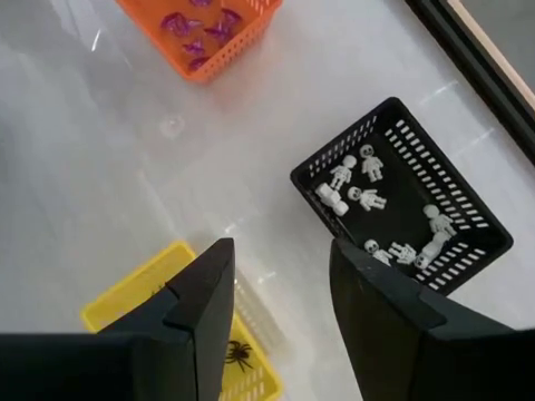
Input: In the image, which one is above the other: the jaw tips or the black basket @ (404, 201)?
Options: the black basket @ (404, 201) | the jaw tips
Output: the black basket @ (404, 201)
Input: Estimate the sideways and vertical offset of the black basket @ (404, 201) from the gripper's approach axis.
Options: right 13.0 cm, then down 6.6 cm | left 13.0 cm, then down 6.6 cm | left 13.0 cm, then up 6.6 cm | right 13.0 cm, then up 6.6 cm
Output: right 13.0 cm, then down 6.6 cm
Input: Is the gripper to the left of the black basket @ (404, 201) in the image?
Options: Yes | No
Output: Yes
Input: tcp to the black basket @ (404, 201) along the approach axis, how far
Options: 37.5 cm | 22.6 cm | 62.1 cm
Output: 22.6 cm
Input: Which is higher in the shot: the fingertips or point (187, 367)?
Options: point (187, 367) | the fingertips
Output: the fingertips
